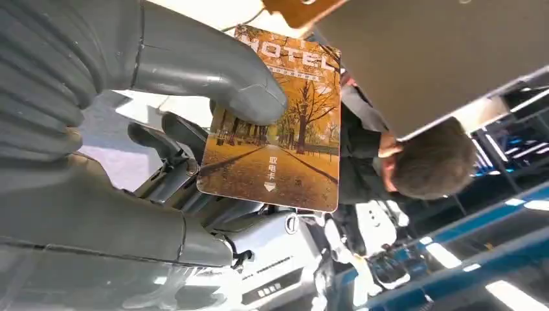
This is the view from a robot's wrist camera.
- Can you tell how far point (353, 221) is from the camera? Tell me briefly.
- The range from the camera to point (353, 221) is 198.4 centimetres.
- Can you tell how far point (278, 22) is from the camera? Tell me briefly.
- The range from the camera to point (278, 22) is 49.2 centimetres.
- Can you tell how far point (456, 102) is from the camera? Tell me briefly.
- The range from the camera to point (456, 102) is 27.8 centimetres.
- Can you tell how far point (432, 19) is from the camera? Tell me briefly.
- The range from the camera to point (432, 19) is 32.9 centimetres.
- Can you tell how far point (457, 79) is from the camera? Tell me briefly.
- The range from the camera to point (457, 79) is 28.8 centimetres.
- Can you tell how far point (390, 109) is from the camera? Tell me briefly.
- The range from the camera to point (390, 109) is 30.6 centimetres.
